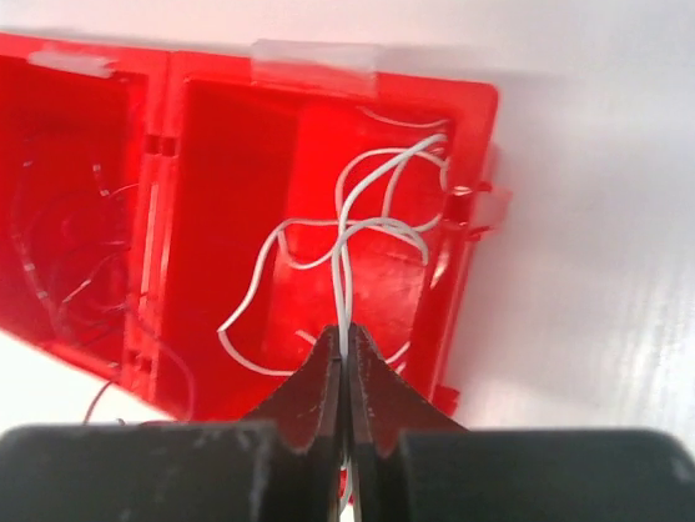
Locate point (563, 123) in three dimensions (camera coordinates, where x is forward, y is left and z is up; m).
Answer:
(0.195, -0.086, 0.055)

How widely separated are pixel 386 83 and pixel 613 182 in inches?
4.13

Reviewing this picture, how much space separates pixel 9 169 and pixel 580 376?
11.25 inches

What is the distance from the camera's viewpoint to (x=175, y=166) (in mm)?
184

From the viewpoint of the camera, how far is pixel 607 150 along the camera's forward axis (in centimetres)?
19.0

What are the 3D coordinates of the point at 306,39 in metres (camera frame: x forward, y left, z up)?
(0.239, 0.020, 0.107)

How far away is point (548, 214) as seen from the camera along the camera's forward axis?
200 mm

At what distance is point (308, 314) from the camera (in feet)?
0.811

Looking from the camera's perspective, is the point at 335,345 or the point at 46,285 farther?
the point at 46,285

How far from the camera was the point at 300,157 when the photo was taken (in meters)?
0.242

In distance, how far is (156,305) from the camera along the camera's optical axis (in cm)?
19.6

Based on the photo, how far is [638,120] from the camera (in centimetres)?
18.5

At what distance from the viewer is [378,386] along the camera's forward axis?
0.308 feet

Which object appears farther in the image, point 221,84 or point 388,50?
point 388,50

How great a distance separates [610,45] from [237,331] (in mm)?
201

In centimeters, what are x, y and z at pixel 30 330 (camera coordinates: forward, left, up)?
(27.1, 17.8, -3.9)

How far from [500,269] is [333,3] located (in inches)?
5.74

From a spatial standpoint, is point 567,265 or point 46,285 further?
point 46,285

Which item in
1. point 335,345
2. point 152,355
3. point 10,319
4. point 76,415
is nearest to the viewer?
point 335,345

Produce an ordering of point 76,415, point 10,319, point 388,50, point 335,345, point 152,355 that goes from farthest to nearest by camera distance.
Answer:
point 76,415 → point 10,319 → point 388,50 → point 152,355 → point 335,345

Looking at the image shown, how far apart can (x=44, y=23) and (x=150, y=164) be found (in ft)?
0.700

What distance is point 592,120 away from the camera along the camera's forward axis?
0.625ft

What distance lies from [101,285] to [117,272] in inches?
0.47
